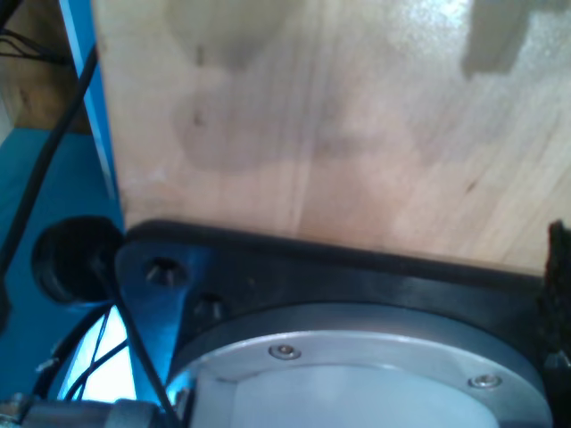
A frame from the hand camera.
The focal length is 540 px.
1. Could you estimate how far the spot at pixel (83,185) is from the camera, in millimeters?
1085
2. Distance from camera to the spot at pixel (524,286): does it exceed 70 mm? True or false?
True
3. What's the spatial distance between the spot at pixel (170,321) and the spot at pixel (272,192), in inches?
2.2
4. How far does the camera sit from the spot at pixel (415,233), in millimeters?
130
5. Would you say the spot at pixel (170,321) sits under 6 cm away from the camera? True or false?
False
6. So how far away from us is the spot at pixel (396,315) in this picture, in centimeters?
13.4
